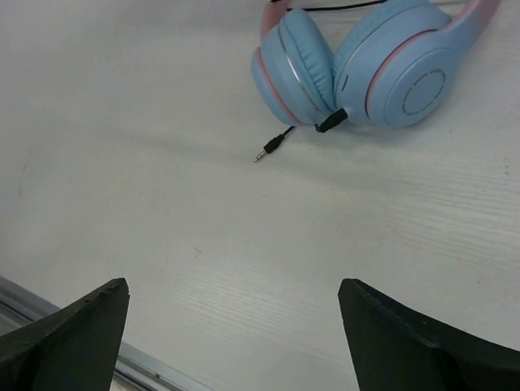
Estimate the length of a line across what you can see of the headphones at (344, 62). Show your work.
Real size ≈ 13.9 cm
Edges: (252, 70), (464, 53)
Size in pixels = √((464 - 252)² + (70 - 53)²) = 213 px
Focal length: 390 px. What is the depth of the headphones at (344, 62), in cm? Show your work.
Depth = focal length · real size / size in pixels = 390 · 13.9 / 213 = 25.5 cm
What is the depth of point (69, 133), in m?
0.48
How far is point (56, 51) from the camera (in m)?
0.51
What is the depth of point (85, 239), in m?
0.45
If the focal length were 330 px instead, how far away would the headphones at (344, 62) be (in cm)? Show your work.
Depth = focal length · real size / size in pixels = 330 · 13.9 / 213 = 21.5 cm
